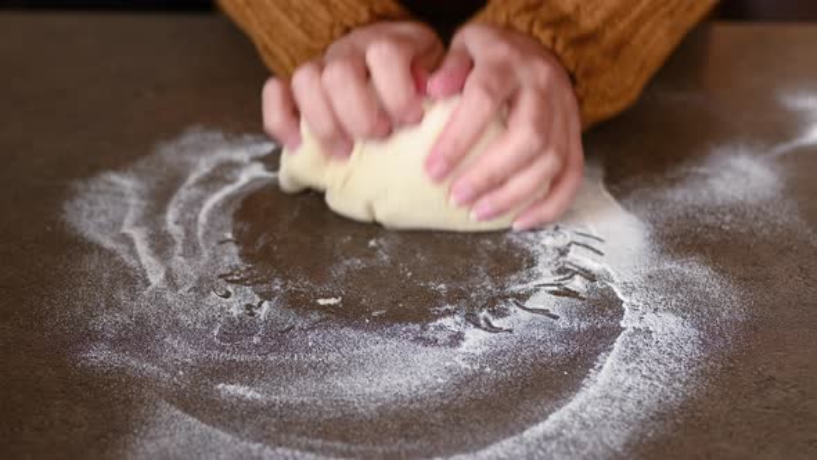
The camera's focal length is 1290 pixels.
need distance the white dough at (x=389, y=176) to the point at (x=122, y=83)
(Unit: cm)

I'd say 25.8 cm.

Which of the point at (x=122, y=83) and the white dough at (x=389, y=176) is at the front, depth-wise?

Pretty sure it's the white dough at (x=389, y=176).

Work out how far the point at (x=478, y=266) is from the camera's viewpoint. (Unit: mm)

It's roughly 674 mm from the lens.

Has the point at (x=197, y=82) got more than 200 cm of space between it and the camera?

nope

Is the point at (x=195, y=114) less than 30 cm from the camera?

nope

